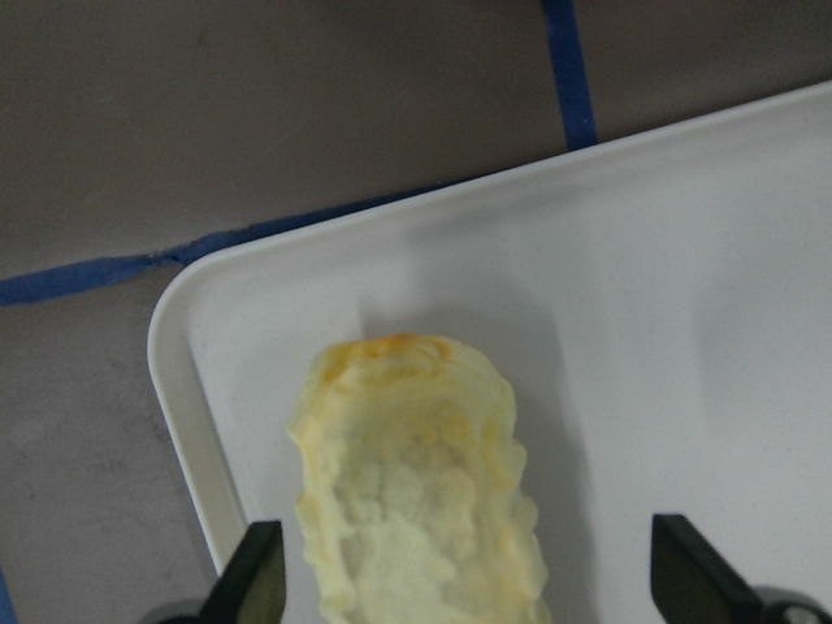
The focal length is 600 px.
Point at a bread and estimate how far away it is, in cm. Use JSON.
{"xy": [417, 519], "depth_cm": 16.6}
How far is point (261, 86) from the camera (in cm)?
19.5
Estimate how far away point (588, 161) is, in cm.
19.3
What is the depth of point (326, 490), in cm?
17.0
